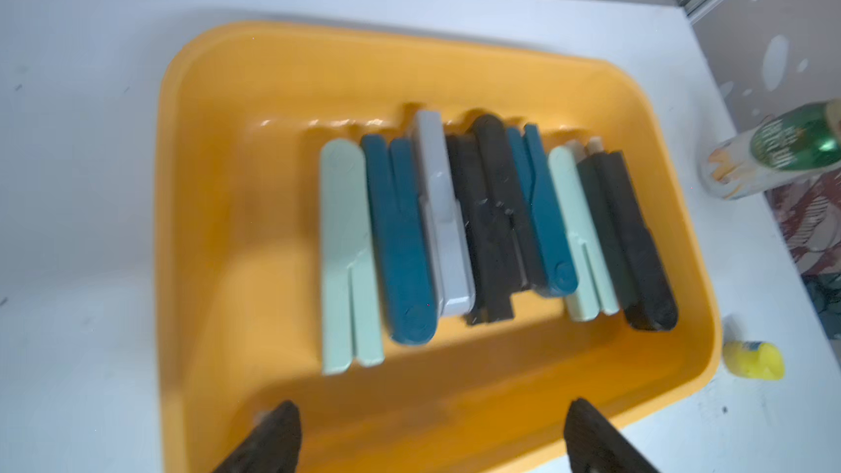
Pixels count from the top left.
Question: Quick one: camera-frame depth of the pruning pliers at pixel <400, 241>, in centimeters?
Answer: Estimated at 22.3 cm.

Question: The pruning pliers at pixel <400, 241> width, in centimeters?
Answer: I'd say 3.4 cm.

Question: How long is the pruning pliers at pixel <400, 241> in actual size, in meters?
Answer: Probably 0.133 m.

